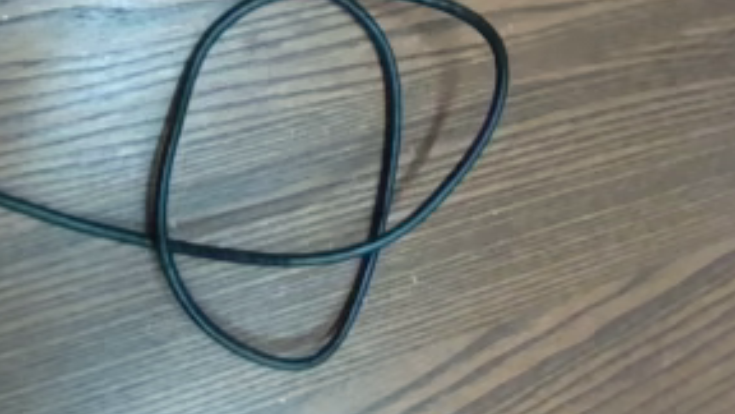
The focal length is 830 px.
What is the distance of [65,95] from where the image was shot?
26.6cm

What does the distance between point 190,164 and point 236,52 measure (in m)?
0.042

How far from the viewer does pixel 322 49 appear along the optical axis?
300mm

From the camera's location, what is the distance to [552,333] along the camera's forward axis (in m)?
0.358

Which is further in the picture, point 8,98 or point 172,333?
point 172,333

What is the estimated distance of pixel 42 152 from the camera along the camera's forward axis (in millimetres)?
265

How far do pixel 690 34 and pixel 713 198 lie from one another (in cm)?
7.2

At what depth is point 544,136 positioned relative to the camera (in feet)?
1.126

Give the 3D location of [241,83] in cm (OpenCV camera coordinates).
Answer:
(-4.5, -4.3, 28.9)

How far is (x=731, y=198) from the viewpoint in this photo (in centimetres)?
38.7

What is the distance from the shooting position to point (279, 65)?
0.965 ft

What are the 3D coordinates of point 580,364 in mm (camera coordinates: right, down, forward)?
(90, 67, 366)

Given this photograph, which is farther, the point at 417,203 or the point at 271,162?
the point at 417,203

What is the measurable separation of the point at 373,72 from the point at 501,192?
0.239 feet

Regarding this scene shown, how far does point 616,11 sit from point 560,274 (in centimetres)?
10.9

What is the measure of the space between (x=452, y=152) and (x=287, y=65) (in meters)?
0.075

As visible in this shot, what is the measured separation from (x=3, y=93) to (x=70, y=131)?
24mm

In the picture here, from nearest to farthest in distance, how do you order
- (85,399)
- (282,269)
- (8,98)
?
(8,98) → (85,399) → (282,269)

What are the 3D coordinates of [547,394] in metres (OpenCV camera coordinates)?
(0.075, 0.080, 0.362)

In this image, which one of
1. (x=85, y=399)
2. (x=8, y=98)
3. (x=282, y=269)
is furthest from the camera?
(x=282, y=269)

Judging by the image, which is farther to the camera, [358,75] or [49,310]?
[358,75]

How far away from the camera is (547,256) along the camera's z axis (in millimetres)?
352

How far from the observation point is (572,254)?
35.6cm
